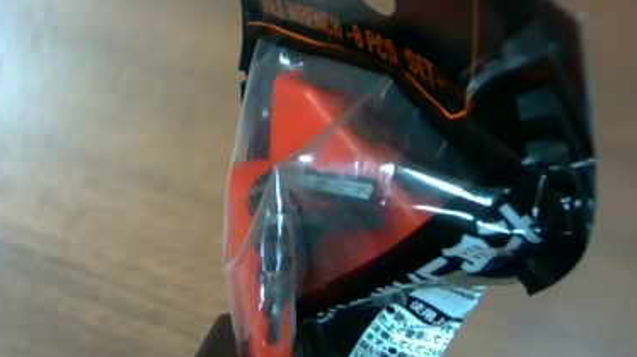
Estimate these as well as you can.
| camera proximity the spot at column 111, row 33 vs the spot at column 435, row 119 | The spot at column 435, row 119 |
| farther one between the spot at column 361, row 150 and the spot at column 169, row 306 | The spot at column 169, row 306 |
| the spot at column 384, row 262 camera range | 9.6 cm |
